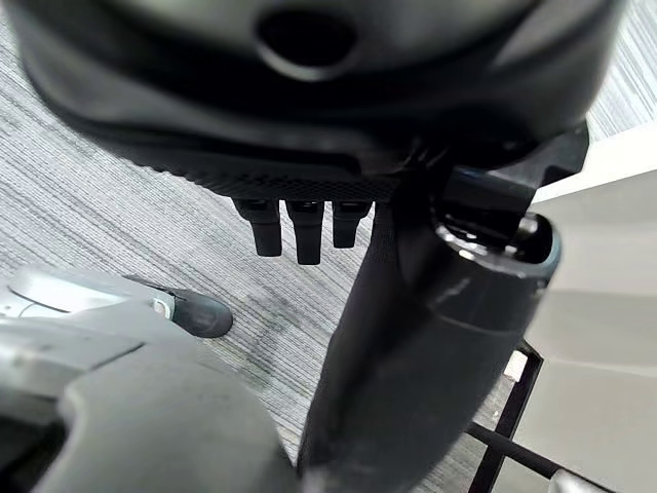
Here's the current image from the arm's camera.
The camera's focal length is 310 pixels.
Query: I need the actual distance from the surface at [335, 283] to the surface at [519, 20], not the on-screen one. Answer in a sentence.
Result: The surface at [335, 283] and the surface at [519, 20] sit about 573 mm from each other.
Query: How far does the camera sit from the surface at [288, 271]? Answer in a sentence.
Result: The camera is separated from the surface at [288, 271] by 576 mm.
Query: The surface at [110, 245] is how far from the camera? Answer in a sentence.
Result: The image puts the surface at [110, 245] at a depth of 492 mm.
